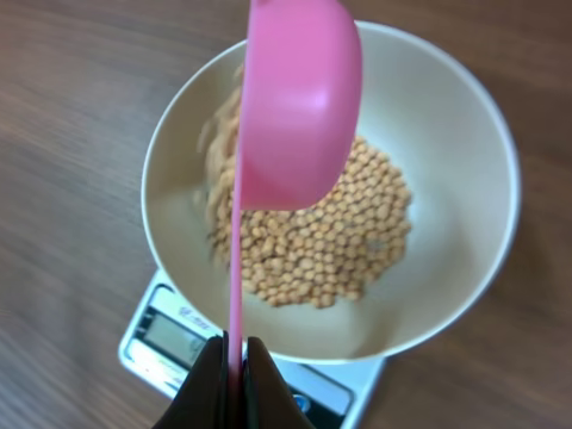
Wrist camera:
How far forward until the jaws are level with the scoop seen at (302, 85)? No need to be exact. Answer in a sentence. Along the tool axis, the scoop seen at (302, 85) sits beyond the tool tip by 3 cm.
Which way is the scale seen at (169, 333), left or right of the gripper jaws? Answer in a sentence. To grasp the scale seen at (169, 333), the jaws have to slide left.
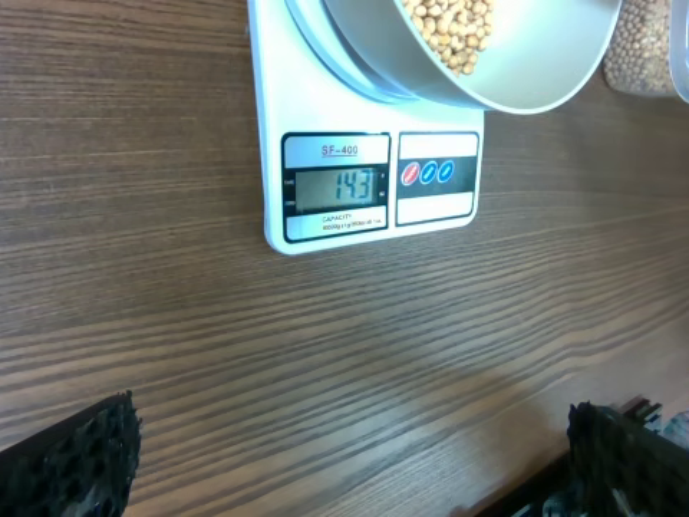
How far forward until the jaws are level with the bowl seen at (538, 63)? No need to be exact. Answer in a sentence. Along the tool axis, the bowl seen at (538, 63) sits beyond the tool tip by 19 cm.
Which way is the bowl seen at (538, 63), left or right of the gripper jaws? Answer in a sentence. To grasp the bowl seen at (538, 63), the jaws have to slide right.
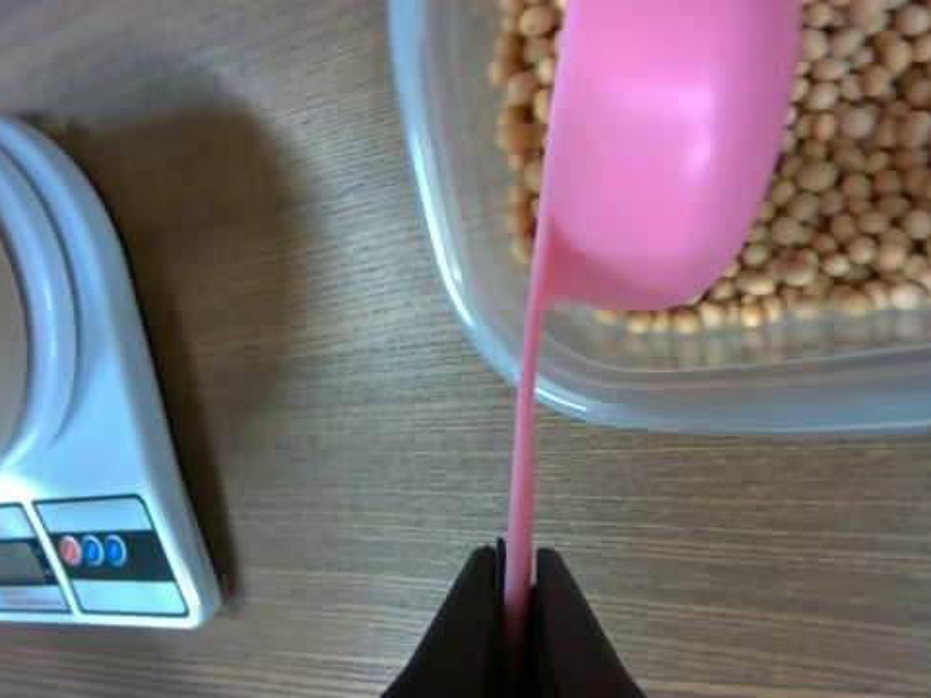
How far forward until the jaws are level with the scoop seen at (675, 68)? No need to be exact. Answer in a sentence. Along the tool axis, the scoop seen at (675, 68) sits beyond the tool tip by 3 cm.
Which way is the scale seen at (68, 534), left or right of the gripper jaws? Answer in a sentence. To grasp the scale seen at (68, 534), the jaws have to slide left.
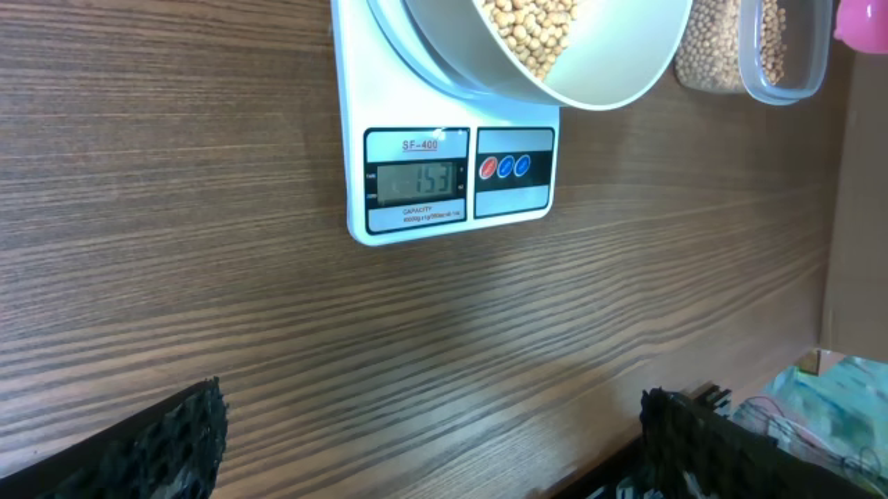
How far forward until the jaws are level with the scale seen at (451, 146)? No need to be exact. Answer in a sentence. Along the tool axis, the scale seen at (451, 146) sits beyond the tool tip by 18 cm.
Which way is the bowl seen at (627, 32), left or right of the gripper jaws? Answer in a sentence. To grasp the bowl seen at (627, 32), the jaws have to slide right.
